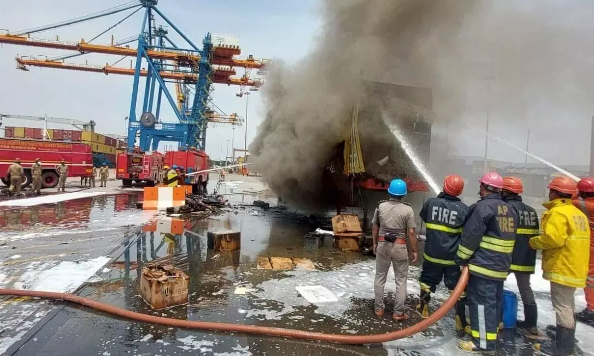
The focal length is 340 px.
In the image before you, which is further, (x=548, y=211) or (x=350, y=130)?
(x=350, y=130)

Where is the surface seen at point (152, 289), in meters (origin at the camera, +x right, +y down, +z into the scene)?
(-1.55, 1.19, 3.73)

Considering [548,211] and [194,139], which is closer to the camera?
[548,211]

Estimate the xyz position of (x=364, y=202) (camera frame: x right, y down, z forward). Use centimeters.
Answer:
(174, 64, 875)

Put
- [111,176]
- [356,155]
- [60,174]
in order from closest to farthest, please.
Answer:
[356,155]
[60,174]
[111,176]

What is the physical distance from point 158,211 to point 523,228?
1024 centimetres

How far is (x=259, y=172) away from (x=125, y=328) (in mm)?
9267

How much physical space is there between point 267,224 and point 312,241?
3.03 m

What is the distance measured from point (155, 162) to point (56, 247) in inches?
559

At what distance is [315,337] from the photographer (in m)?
3.11

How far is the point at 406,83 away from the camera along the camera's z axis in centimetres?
977

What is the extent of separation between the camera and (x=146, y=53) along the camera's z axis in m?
37.9

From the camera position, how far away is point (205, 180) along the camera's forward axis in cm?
1992

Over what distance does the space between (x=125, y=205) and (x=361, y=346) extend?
1146 centimetres

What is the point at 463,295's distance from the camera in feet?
11.2

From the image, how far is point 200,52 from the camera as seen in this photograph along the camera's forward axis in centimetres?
3589

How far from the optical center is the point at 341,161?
9534 mm

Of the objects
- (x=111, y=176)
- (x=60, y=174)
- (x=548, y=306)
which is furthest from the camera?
(x=111, y=176)

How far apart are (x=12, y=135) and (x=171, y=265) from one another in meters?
48.2

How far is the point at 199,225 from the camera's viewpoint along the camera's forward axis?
878 centimetres

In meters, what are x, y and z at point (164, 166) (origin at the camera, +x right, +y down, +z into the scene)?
(-5.15, -0.46, 13.51)

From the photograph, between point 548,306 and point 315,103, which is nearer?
point 548,306

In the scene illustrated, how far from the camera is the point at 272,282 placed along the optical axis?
4749 millimetres
